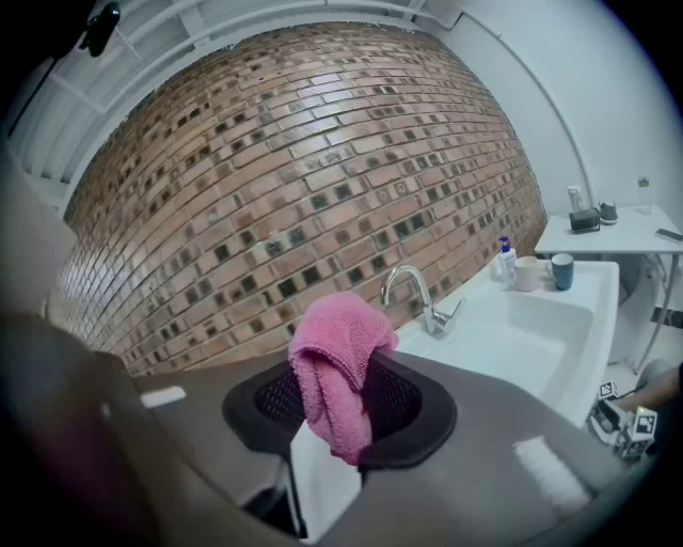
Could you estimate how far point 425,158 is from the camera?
471 millimetres

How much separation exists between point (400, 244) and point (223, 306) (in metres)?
0.580

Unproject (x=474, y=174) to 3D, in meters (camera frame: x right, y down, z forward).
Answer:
(0.560, -0.405, 0.508)

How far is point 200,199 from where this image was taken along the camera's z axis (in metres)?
0.379

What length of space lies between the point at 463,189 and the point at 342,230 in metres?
0.520

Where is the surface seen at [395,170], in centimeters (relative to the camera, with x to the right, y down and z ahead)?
(17.3, -32.4, 46.0)

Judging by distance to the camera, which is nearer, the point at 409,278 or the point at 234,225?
the point at 234,225

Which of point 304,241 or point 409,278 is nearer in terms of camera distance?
point 304,241

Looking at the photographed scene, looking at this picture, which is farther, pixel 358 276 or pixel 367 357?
pixel 358 276

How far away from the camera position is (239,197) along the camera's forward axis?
1.313ft

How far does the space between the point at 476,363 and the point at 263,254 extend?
2.138 feet

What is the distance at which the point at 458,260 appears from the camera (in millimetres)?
524

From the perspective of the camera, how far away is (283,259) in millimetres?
437

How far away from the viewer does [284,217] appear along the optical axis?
0.427 m

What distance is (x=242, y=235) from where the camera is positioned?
1.353ft

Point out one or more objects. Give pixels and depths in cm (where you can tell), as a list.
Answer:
- pink cloth [332, 342]
- chrome faucet [429, 316]: 44.1 cm
- white sink [533, 330]

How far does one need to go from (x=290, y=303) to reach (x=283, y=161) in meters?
0.422

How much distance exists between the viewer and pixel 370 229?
1.526 ft
